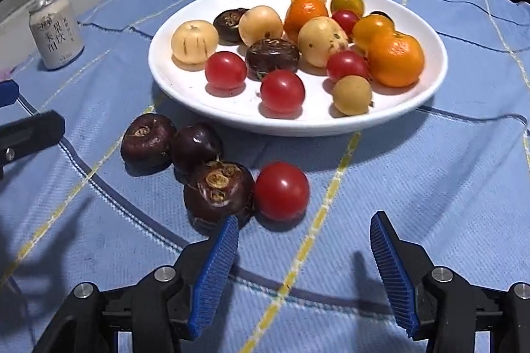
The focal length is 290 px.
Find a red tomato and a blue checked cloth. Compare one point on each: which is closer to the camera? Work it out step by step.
Red tomato: at (280, 194), depth ≈ 14.1 cm
Blue checked cloth: at (518, 176), depth ≈ 17.6 cm
Comparison: 14.1 < 17.6
Answer: red tomato
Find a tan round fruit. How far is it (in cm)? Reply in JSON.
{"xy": [196, 39], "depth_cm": 21.2}
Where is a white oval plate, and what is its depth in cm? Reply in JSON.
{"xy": [238, 104], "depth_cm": 20.4}
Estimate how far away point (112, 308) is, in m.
0.06
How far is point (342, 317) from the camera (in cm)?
12.0
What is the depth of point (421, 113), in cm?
21.9
